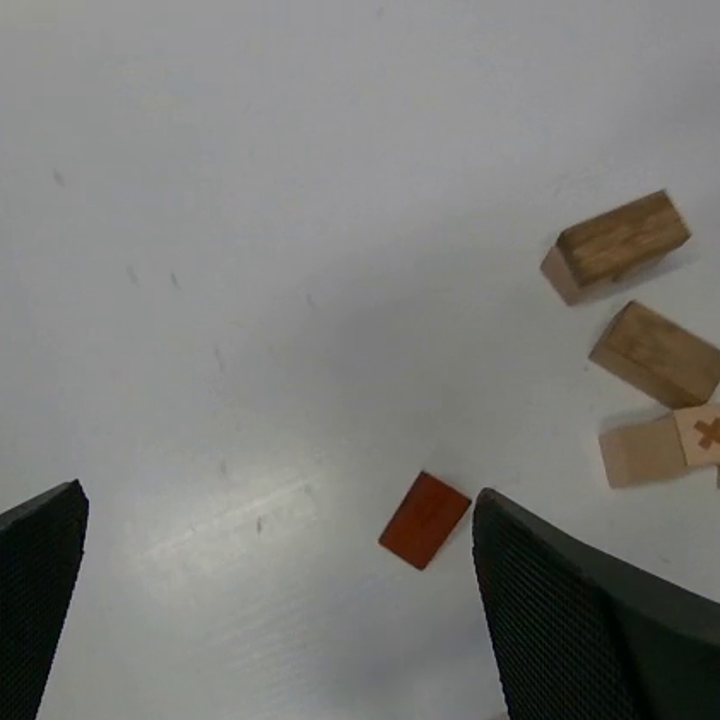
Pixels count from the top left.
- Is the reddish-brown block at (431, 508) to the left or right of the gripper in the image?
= right
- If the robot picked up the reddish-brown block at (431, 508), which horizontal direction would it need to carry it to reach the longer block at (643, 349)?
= right
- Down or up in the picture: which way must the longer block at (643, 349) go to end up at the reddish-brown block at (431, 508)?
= down
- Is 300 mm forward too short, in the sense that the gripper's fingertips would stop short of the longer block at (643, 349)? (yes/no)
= No.
